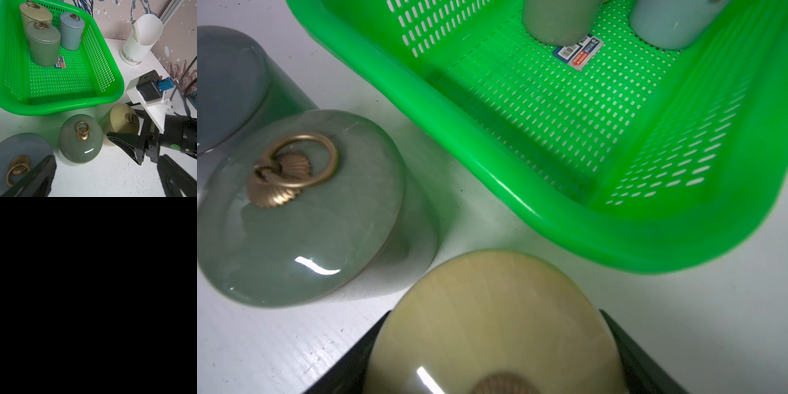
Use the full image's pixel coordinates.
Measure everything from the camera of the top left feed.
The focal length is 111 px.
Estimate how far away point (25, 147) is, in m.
0.152
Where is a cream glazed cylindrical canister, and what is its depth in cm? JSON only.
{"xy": [122, 119], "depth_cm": 24.0}
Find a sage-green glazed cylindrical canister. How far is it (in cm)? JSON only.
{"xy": [81, 146], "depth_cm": 18.1}
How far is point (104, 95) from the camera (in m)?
0.339
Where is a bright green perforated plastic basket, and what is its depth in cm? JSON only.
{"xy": [53, 108], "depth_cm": 18.8}
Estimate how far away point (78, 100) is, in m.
0.216
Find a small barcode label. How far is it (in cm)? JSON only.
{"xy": [60, 63], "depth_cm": 36.2}
